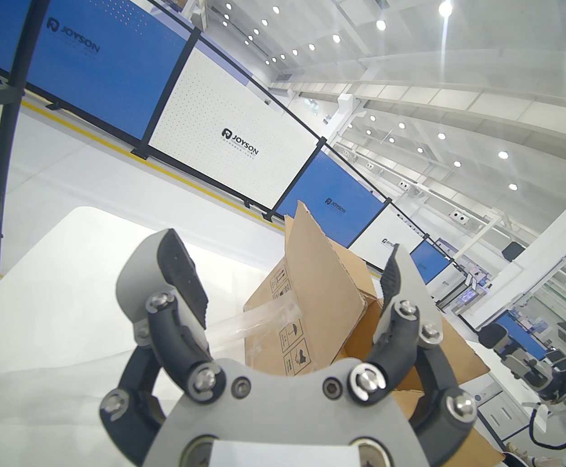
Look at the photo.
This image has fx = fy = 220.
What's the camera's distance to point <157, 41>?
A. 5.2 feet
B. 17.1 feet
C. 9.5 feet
A.

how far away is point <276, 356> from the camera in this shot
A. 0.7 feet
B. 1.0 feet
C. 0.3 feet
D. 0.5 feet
B.

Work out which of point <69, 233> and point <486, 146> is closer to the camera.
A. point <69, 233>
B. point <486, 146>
A.

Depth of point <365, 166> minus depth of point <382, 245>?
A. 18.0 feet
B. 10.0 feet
A.

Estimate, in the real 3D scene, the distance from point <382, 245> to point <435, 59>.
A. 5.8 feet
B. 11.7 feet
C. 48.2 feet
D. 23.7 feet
D.

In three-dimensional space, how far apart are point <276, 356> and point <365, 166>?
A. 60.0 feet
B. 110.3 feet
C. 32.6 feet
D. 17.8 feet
C.

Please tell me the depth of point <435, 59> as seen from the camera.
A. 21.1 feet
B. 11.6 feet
A.

